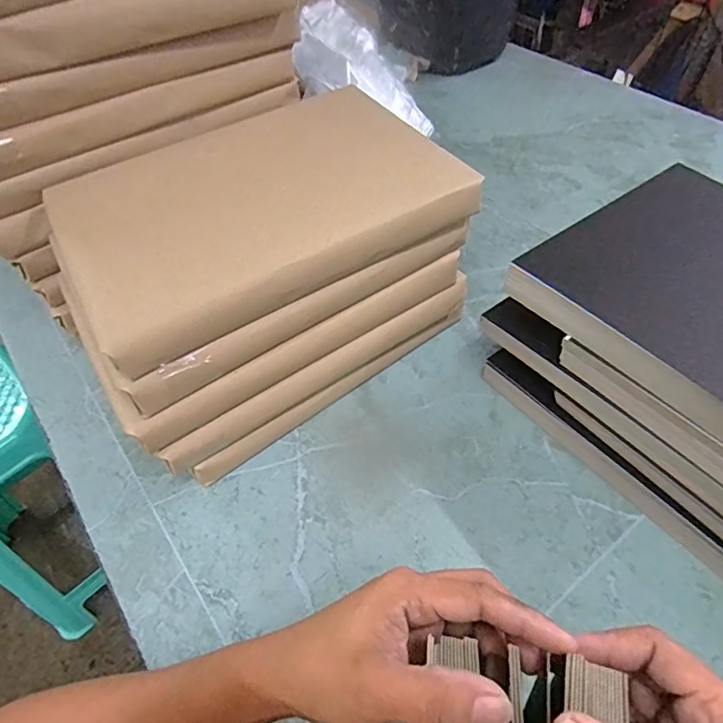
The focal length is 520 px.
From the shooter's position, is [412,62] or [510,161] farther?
[412,62]

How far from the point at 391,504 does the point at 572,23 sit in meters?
2.48

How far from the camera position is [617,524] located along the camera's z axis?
1.664 feet

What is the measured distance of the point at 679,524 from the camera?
496 millimetres

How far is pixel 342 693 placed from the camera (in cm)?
21.8

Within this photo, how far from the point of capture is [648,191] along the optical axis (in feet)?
1.79

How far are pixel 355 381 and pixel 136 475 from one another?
26.8 centimetres

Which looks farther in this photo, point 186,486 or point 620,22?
point 620,22

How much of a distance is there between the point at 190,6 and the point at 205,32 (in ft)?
0.09

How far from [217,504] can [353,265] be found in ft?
0.94

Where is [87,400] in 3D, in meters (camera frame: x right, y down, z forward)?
(-0.342, 0.048, 0.648)

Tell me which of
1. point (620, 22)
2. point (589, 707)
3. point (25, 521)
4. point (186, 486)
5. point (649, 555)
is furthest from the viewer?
point (620, 22)

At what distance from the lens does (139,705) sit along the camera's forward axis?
0.875 ft

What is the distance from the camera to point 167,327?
0.45 metres

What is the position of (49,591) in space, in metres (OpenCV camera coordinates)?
(-0.702, 0.517, 1.169)

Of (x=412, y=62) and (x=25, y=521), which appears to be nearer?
(x=412, y=62)

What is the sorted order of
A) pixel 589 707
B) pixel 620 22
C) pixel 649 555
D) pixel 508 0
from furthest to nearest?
pixel 620 22 > pixel 508 0 > pixel 649 555 > pixel 589 707

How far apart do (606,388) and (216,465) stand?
0.40m

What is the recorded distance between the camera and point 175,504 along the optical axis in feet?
1.81

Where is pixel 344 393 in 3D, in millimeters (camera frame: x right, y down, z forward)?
(-20, 39, 623)

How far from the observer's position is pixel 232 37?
0.59m

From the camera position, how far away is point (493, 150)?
98.4cm

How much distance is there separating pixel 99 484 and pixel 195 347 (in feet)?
0.74
